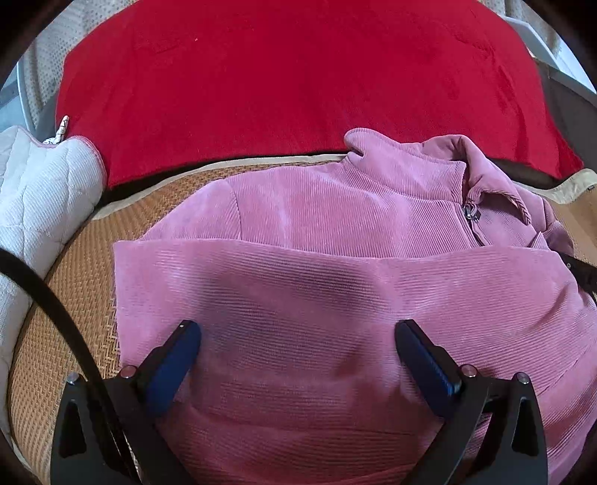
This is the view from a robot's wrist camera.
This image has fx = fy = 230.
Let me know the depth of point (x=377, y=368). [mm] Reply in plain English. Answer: The camera sees point (x=377, y=368) at a depth of 97 millimetres.
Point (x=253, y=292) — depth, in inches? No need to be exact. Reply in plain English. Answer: The z-distance from the camera to point (x=253, y=292) is 4 inches.
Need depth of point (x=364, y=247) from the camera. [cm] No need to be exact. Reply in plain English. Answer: Seen from the camera, point (x=364, y=247) lies at a depth of 14 centimetres.
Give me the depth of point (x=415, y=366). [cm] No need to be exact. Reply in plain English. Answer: Point (x=415, y=366) has a depth from the camera of 8 centimetres.
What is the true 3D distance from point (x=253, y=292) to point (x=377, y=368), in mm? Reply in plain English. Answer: Straight-line distance, point (x=253, y=292) to point (x=377, y=368): 72 millimetres.
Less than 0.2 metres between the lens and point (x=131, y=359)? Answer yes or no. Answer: Yes
